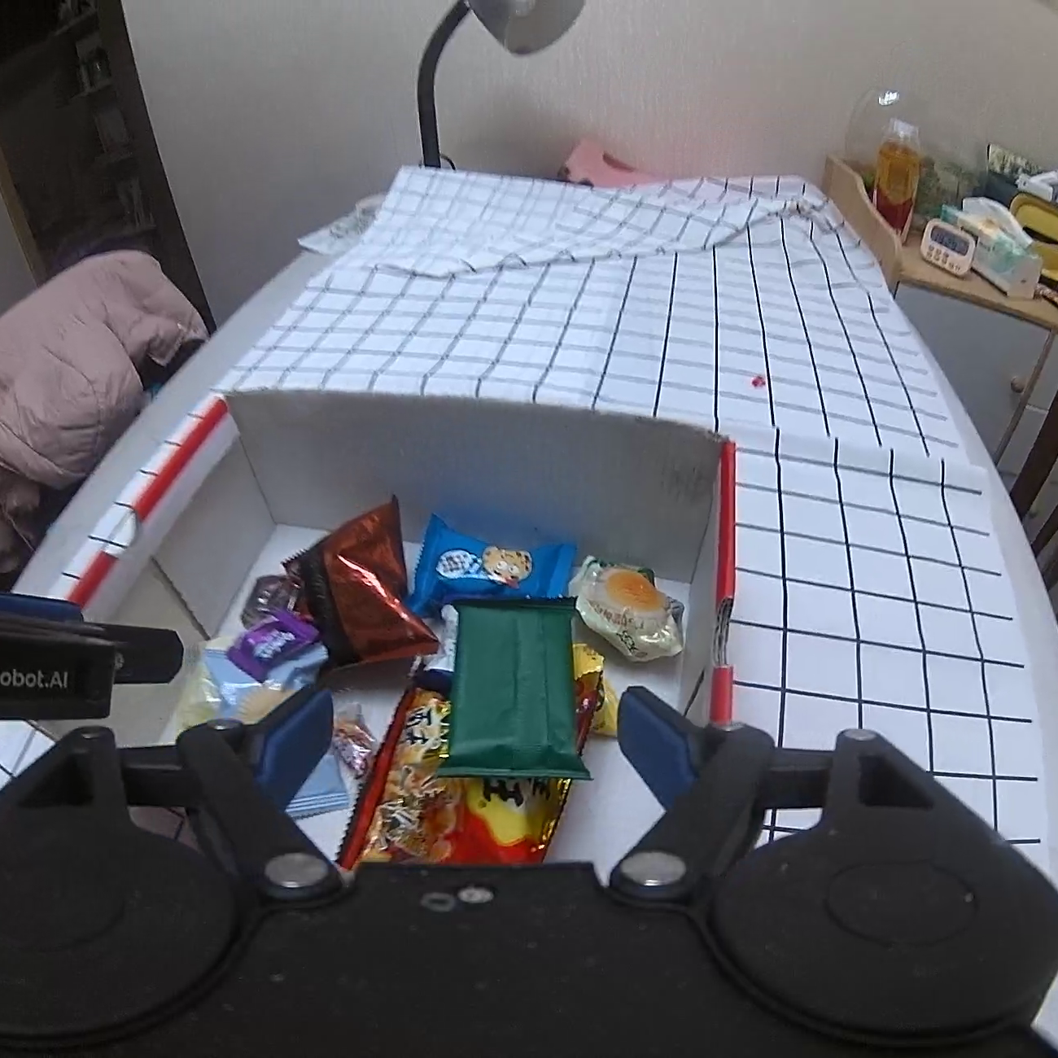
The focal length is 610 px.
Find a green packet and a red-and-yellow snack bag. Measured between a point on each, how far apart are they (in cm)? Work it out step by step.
Green packet: pixel (515, 684), depth ≈ 22.7 cm
Red-and-yellow snack bag: pixel (466, 815), depth ≈ 20.9 cm
Offset in the image plane ≈ 5.0 cm
Depth offset = 22.7 − 20.9 = 1.8 cm
Total distance = √(offset in the image plane² + depth offset²) = √(5.0² + 1.8²) = 5.3 cm
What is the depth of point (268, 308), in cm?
63.3
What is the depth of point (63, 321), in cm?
82.2
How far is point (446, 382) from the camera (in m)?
0.487
